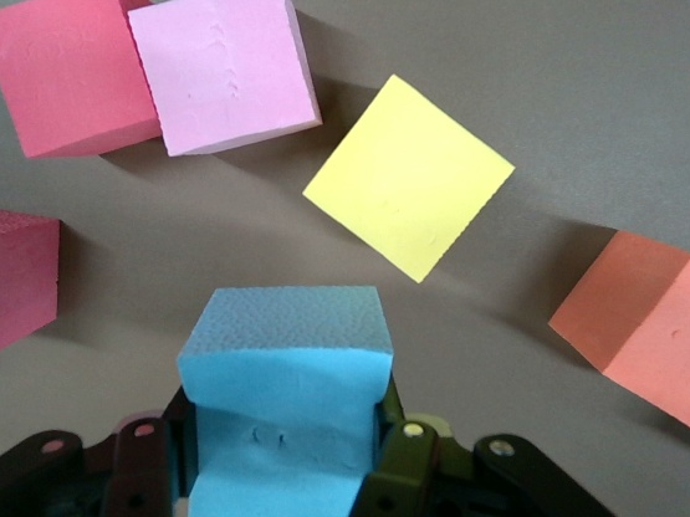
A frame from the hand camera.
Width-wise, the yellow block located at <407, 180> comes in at 61 millimetres.
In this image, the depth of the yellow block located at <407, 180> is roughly 193 millimetres.
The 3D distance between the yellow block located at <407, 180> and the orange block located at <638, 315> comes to 115 millimetres.
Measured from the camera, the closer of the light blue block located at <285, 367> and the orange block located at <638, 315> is the light blue block.
